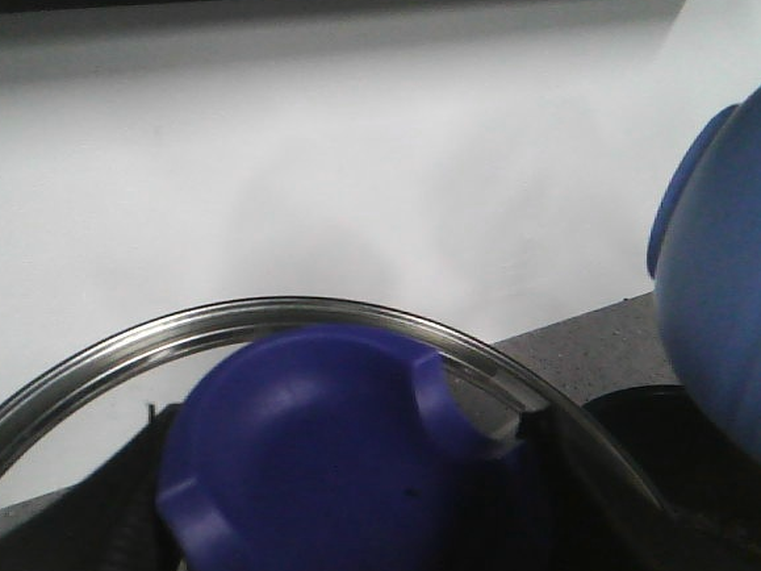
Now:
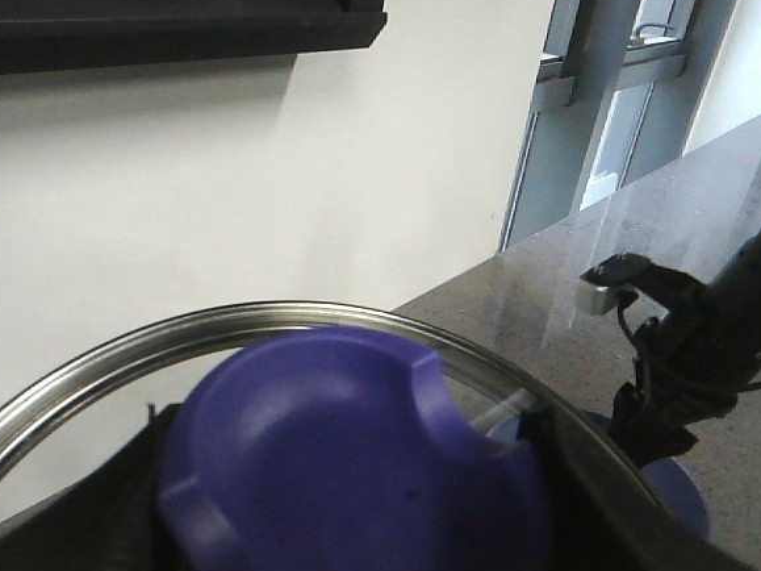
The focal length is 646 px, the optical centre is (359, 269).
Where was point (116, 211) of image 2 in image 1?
[499, 127]
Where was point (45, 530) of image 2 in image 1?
on the gripper
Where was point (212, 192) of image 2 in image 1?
[582, 117]
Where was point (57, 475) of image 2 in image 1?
hidden
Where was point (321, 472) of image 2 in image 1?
moved
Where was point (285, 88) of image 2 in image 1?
[678, 10]
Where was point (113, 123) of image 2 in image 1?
[516, 40]
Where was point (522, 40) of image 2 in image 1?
out of view
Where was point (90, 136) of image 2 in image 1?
[495, 52]
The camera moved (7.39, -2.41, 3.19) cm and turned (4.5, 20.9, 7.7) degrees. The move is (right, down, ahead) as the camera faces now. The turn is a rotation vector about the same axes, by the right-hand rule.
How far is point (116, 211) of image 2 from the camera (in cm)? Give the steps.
Same point in image 1: (499, 127)
Lens distortion: small
With the camera's turn undone = (499, 127) rotated by (-4.5, -20.9, -7.7) degrees = (244, 179)
Parallax in x = 244 - 116 = 128 px
Pixels from centre = 244 - 359 = -115 px
Depth = (focal length * move right - pixels from centre * move ahead) / parallax = (646 * 7.39 - (-115) * 3.19) / 128 = (4773.94 - (-366.85)) / 128 = 5140.79 / 128 = 40.2 cm
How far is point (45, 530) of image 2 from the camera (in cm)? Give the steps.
Same point in image 1: it moves with the camera, so can't triangulate
Depth by eye ≈ 6.9 cm
